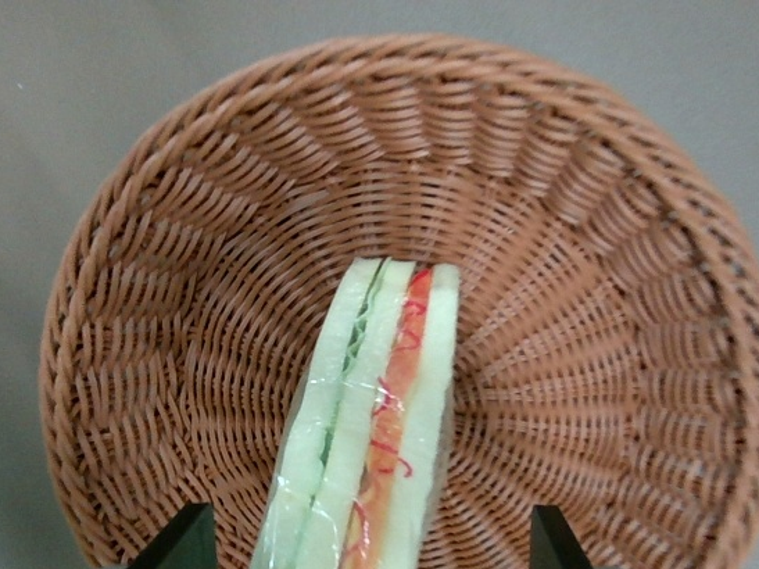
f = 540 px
### What side-to-side motion aligns the claw with the basket at pixel column 618, row 374?
A) 4.1 inches to the right
B) 4.1 inches to the left
A

### How far does the TCP still need to travel forward to reach the level of the basket at pixel column 618, row 374?
A) 6.8 inches
B) 3.3 inches
B

### up or down in the cam view to aim at the basket at pixel column 618, row 374
A) down
B) up
B

